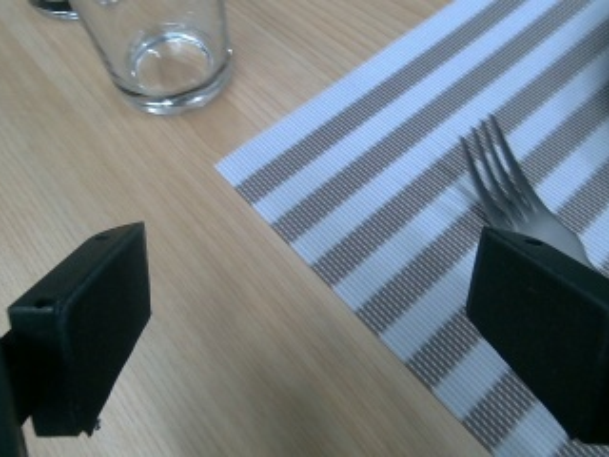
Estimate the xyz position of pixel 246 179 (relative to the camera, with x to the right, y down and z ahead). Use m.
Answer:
(-0.024, -0.020, 0.169)

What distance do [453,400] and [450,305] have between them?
1.22 inches

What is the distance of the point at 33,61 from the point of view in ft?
0.65

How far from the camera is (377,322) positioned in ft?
0.47

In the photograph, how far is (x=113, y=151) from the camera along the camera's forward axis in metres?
0.17

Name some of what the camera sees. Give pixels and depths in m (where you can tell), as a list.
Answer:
- placemat (398, 181): 0.171 m
- glass (162, 46)
- fork (514, 200): 0.164 m

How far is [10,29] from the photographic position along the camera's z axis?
210 millimetres

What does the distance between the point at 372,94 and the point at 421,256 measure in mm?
81

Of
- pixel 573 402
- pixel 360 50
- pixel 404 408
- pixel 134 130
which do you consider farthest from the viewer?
pixel 360 50

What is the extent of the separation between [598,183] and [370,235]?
0.309ft

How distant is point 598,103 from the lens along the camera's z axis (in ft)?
0.63

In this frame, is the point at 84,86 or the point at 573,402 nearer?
the point at 573,402

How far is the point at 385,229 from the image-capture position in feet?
0.53

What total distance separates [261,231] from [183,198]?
36mm

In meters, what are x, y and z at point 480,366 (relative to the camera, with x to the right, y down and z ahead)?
(0.057, 0.045, 0.139)

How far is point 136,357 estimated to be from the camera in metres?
0.14

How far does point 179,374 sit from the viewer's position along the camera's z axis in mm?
134

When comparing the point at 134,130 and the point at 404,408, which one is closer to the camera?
the point at 404,408
